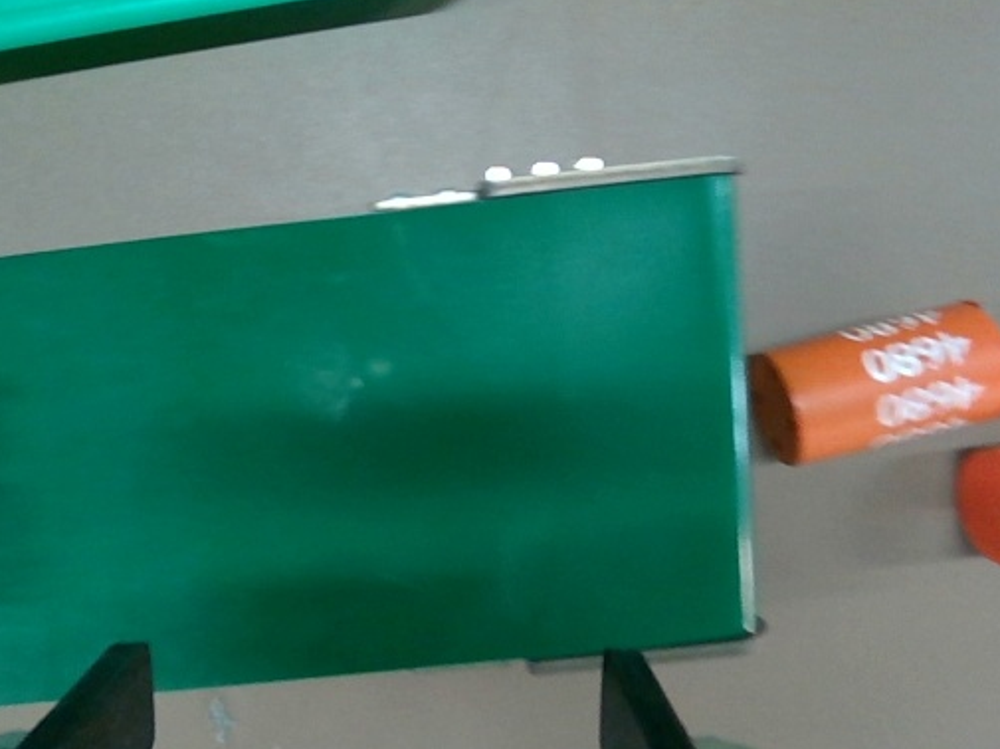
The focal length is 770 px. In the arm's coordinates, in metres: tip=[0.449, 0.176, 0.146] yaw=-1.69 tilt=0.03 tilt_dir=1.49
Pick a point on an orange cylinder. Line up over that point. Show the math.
Orange cylinder: at (872, 385)
Spot straight below the gripper: (407, 546)
Offset right in the picture ≈ 0.162 m
Offset up in the picture ≈ 0.047 m
Picture right, in the arm's axes = (cos(yaw), sin(yaw)) = (cos(-1.69), sin(-1.69)) = (-0.119, -0.993)
Picture up, in the arm's axes = (-sin(yaw), cos(yaw)) = (0.993, -0.119)
Move = offset right × picture right + offset up × picture up = 0.162 × (-0.119, -0.993) + 0.047 × (0.993, -0.119) = (0.027, -0.166) m
New position = tip + move = (0.449, 0.176) + (0.027, -0.166) = (0.476, 0.010) m
Distance to move = √(0.027² + (-0.166)²) = 0.168 m
Already lined up (within 0.02 m)? 0.168 ≥ 0.02, so no
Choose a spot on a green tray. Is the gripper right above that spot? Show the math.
Green tray: at (440, 434)
Spot straight below the gripper: (407, 546)
Offset right in the picture ≈ 0.011 m
Offset up in the picture ≈ 0.036 m
Picture right, in the arm's axes = (cos(yaw), sin(yaw)) = (cos(-1.69), sin(-1.69)) = (-0.119, -0.993)
Picture up, in the arm's axes = (-sin(yaw), cos(yaw)) = (0.993, -0.119)
Move = offset right × picture right + offset up × picture up = 0.011 × (-0.119, -0.993) + 0.036 × (0.993, -0.119) = (0.034, -0.015) m
New position = tip + move = (0.449, 0.176) + (0.034, -0.015) = (0.483, 0.161) m
Distance to move = √(0.034² + (-0.015)²) = 0.037 m
Lined up (within 0.02 m)? 0.037 ≥ 0.02, so no
